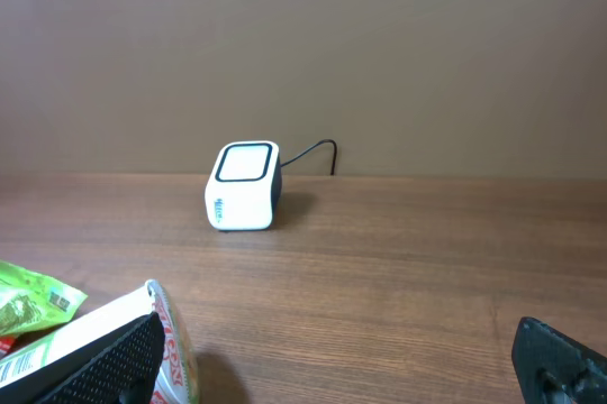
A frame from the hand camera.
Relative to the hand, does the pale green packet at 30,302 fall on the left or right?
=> Left, no doubt.
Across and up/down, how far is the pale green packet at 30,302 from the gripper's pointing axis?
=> It's 28.3 cm to the left and 15.1 cm down in the gripper's frame.
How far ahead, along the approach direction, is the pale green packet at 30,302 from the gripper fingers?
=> It's 18.8 cm.
